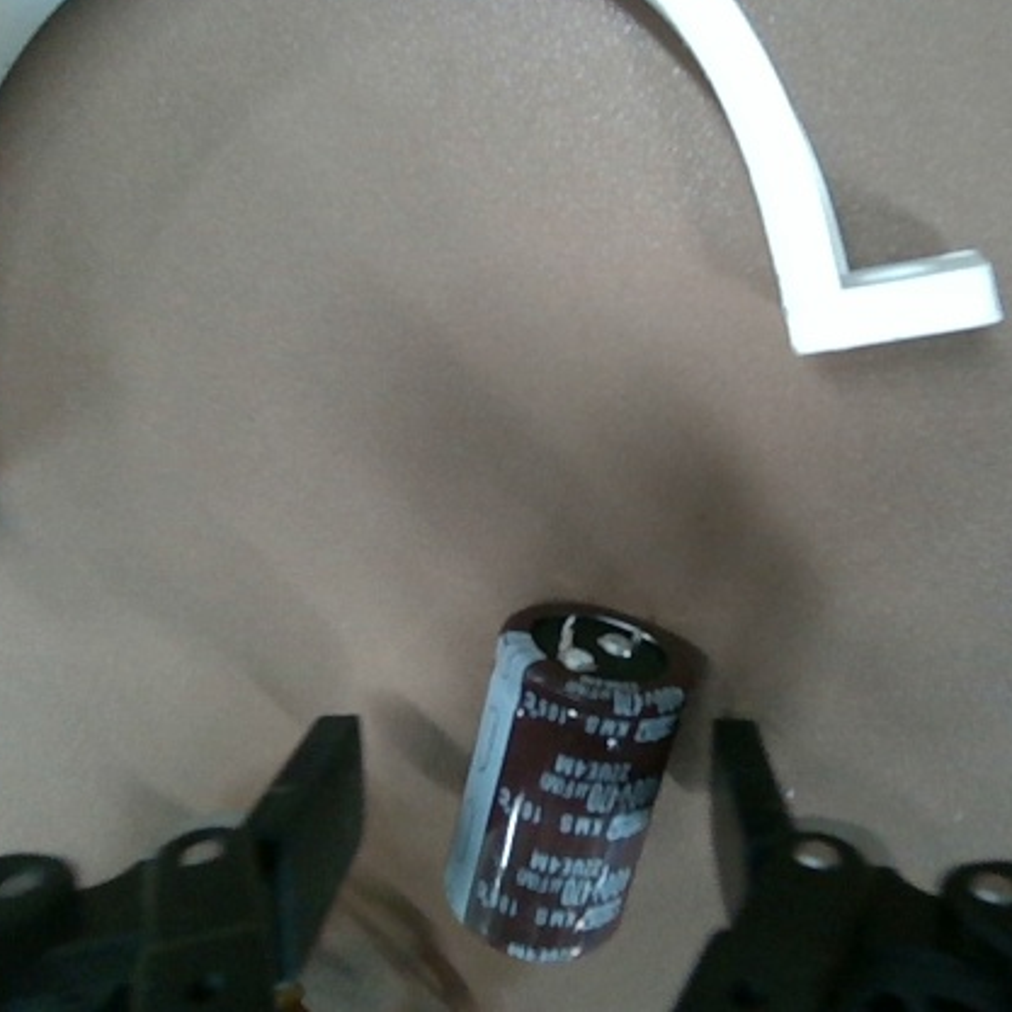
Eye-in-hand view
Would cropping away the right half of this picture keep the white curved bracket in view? no
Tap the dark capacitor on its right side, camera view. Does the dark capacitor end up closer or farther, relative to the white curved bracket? farther
